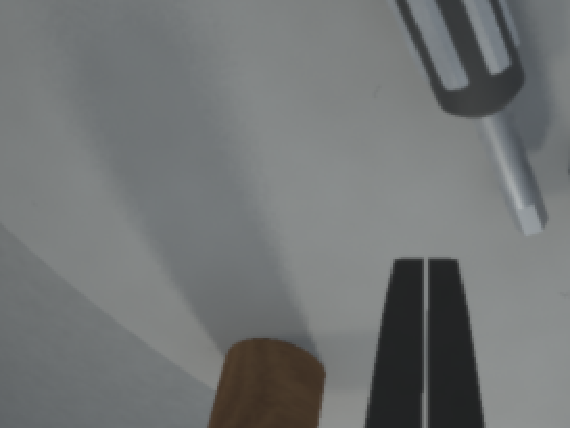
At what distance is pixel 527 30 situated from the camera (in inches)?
4.36

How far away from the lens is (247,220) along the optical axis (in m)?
0.164

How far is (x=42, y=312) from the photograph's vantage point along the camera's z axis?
1823 mm

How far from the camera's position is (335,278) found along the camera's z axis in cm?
17.3

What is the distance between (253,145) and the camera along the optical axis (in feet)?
0.479

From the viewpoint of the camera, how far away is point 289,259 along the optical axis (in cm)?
17.2

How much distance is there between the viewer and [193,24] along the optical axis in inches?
4.99

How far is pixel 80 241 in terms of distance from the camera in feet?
0.613
